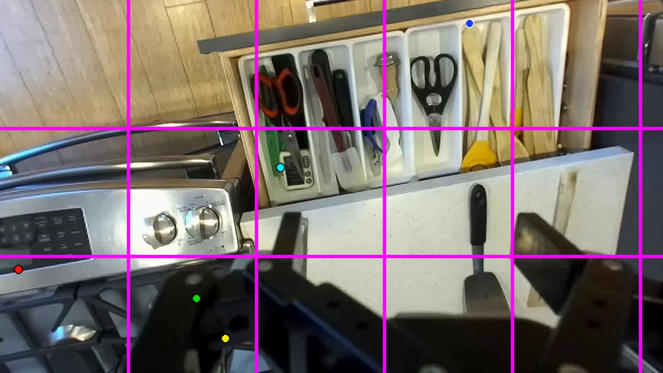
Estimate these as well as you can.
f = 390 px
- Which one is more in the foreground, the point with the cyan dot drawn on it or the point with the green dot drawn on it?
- Weighing the point with the cyan dot drawn on it against the point with the green dot drawn on it for camera distance, the nearer is the point with the green dot drawn on it.
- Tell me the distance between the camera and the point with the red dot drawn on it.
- The distance between the lens and the point with the red dot drawn on it is 63.0 cm.
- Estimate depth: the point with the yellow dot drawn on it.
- Looking through the camera, the point with the yellow dot drawn on it is about 11.3 cm away.
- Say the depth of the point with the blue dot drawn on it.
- The z-distance from the camera to the point with the blue dot drawn on it is 68.0 cm.
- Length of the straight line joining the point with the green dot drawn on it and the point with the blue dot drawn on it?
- The segment joining the point with the green dot drawn on it and the point with the blue dot drawn on it has a length of 71.2 cm.
